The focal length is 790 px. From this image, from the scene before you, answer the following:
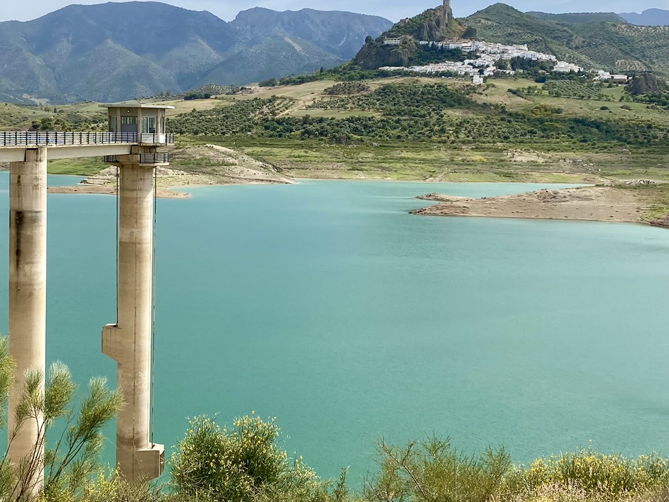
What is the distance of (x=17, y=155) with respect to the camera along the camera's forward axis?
17303 mm

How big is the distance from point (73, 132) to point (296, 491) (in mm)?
12035

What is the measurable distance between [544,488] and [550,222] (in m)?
63.5

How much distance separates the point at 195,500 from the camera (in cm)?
1359

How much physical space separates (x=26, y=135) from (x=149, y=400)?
753cm

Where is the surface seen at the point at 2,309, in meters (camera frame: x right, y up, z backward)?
(-13.56, -2.38, -31.32)

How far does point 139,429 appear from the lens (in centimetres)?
1991

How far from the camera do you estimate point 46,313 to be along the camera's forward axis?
101 ft

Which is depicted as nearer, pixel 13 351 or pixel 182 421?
pixel 13 351

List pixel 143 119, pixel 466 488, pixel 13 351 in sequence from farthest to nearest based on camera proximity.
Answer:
pixel 143 119 > pixel 13 351 > pixel 466 488

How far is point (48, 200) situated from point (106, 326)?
59846mm

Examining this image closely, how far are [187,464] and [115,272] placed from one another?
27307mm

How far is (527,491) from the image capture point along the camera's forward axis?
38.3ft

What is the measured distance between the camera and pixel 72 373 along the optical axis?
77.7 ft

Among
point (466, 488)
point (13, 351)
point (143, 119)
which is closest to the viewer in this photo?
point (466, 488)

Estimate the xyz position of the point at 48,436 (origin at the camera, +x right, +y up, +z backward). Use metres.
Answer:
(-6.73, -4.33, -18.26)

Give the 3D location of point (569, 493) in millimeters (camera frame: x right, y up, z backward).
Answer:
(2990, -3093, -10638)

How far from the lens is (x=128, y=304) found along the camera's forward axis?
20.3 m

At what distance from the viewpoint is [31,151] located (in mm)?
17582

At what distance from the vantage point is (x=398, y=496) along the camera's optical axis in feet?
49.5

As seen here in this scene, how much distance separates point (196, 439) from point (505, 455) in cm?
688

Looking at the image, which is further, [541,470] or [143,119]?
[143,119]
